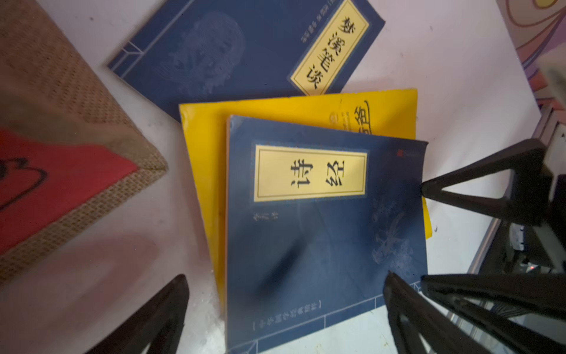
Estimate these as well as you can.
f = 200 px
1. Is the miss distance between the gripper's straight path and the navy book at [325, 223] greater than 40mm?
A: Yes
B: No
B
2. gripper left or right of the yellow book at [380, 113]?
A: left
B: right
A
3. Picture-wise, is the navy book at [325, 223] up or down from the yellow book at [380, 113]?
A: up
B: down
B
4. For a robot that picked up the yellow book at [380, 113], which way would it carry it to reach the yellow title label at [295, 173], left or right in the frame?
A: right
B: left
B
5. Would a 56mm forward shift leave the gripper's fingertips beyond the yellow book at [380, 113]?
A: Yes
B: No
B
